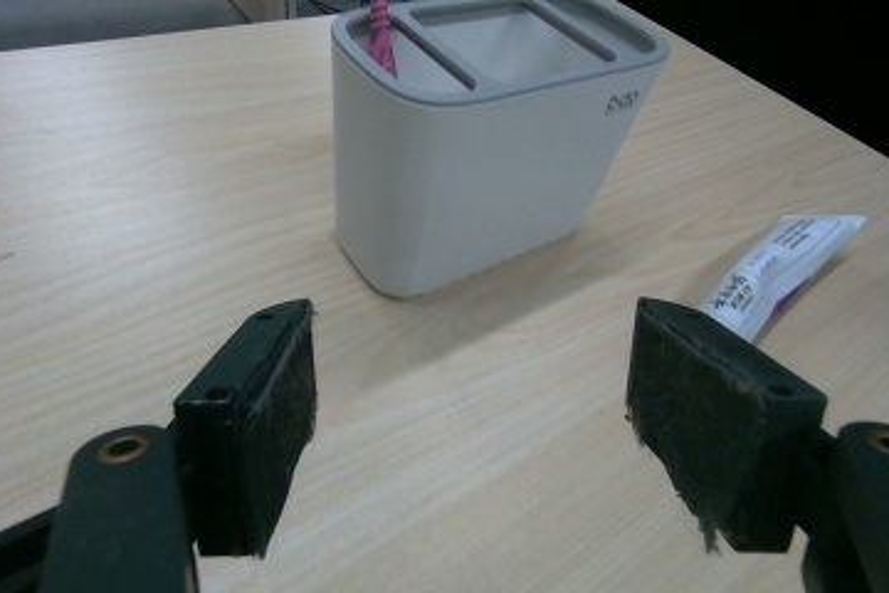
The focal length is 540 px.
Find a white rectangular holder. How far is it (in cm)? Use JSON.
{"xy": [477, 142], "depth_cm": 20.5}
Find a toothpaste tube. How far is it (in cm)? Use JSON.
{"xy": [771, 273], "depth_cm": 28.9}
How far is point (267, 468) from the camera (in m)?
0.076
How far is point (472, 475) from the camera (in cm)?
21.6
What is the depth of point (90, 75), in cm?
36.1
